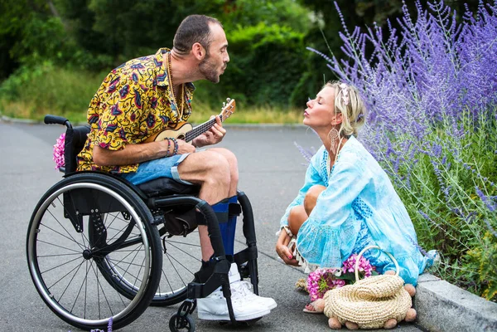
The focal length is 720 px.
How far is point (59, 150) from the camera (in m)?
3.887
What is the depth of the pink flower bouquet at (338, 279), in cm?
374.2
